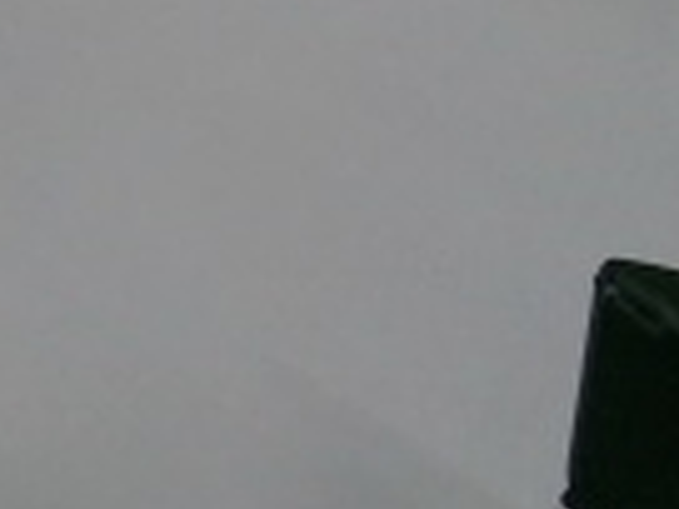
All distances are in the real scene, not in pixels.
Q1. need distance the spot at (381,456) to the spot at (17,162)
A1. 7.7 centimeters

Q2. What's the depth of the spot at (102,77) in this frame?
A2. 20.3 centimeters

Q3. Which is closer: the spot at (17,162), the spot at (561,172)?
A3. The spot at (17,162)

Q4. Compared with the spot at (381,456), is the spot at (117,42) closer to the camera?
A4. No

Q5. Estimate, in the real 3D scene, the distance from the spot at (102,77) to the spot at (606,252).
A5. 9.7 centimeters

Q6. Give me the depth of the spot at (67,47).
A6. 20.5 centimeters

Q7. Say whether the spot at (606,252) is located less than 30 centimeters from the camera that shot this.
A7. Yes

